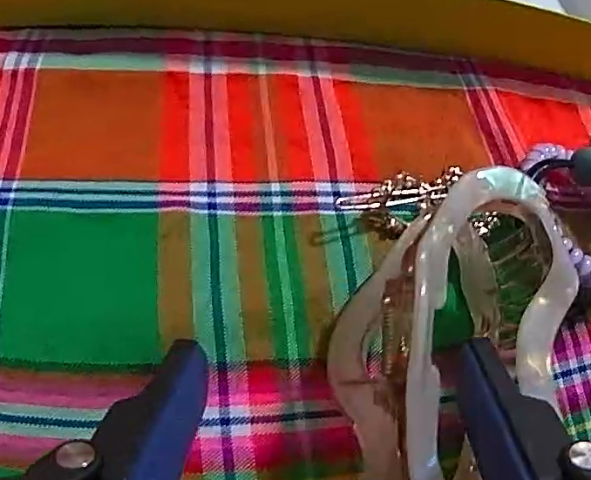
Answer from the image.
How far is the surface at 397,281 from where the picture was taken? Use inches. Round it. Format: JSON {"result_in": 5}
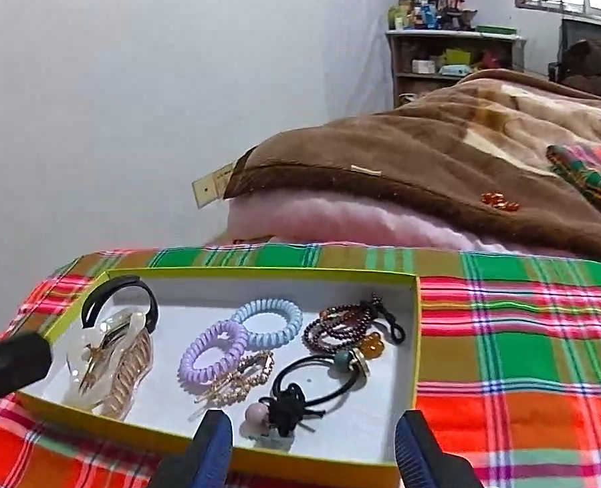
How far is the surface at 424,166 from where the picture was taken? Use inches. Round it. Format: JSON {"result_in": 21}
